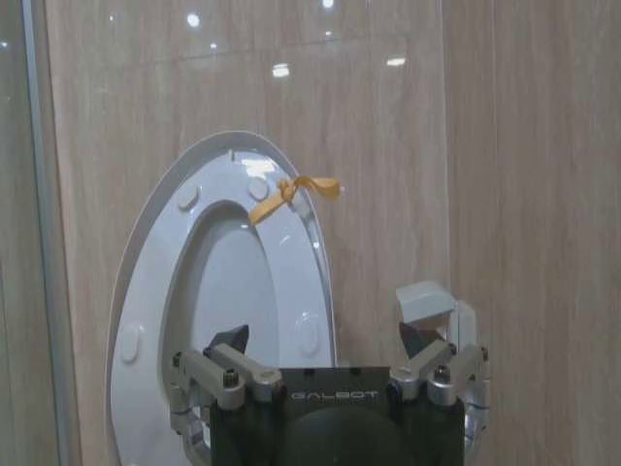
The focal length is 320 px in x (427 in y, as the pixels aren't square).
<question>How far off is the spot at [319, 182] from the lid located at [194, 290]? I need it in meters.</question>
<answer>My estimate is 0.275 meters.</answer>
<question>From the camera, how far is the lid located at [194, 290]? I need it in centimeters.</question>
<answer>It's 57.1 centimeters away.</answer>
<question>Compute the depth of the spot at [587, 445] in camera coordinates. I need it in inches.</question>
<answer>Maybe 13.5 inches.</answer>
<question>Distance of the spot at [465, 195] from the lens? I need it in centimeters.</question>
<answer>It's roughly 67.0 centimeters from the lens.</answer>
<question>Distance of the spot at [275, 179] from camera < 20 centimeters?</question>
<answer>no</answer>
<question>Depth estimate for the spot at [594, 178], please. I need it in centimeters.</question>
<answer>The depth is 32.7 centimeters.</answer>
